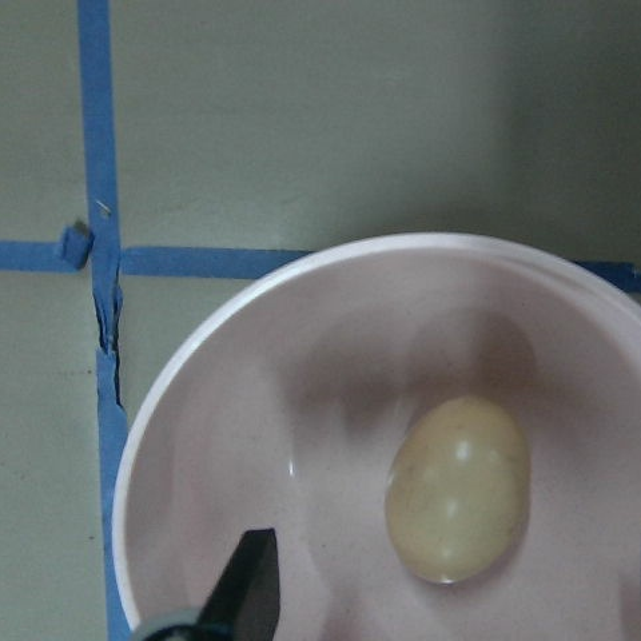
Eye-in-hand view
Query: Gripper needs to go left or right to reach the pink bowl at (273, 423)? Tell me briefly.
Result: Should be left.
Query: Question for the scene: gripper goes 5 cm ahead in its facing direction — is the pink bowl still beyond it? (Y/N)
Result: N.
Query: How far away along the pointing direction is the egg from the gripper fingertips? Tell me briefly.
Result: Approximately 1.6 cm.
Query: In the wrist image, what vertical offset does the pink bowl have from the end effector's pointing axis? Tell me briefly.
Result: Should be 2.1 cm up.
